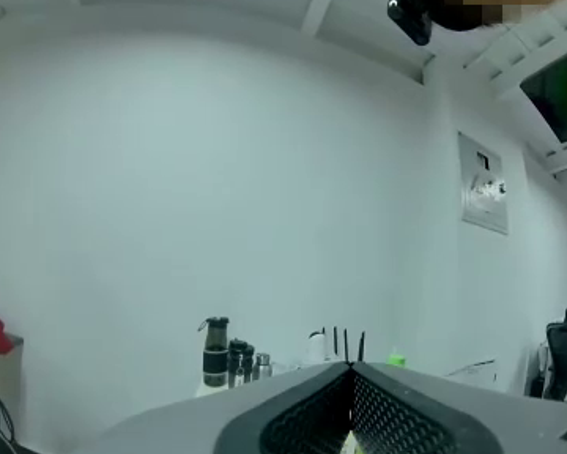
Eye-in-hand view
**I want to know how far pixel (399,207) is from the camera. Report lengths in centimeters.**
122.9 cm

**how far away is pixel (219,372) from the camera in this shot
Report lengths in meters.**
0.787 m

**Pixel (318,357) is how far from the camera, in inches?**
33.7 in

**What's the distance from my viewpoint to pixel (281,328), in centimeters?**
102.5 cm

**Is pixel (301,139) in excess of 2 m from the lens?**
no

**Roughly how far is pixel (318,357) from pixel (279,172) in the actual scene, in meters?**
0.847 m

